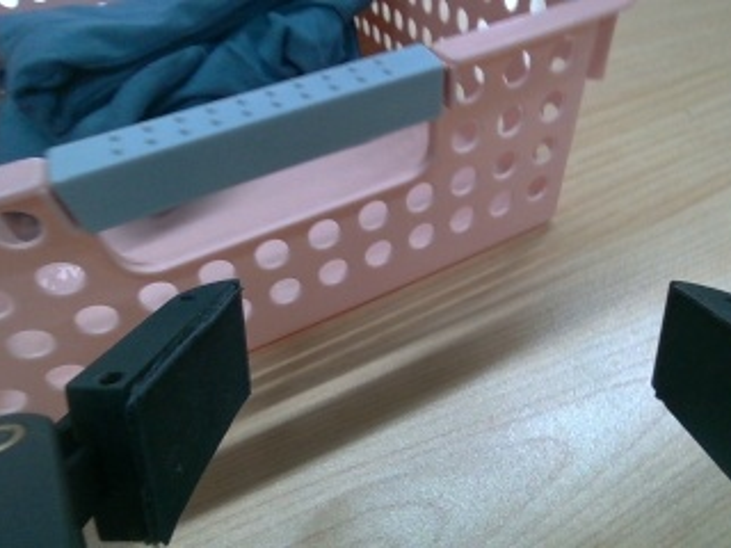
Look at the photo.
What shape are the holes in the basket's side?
Round or oval
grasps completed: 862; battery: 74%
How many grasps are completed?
862 grasps have been completed.
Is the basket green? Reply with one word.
Pink
What's the camera's distance to the cloth @ x=154, y=51?
About 20.6 cm.
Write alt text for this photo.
A gripper's dark jaws are open in front of a plastic basket holding blue fabric on a wood-grain surface.
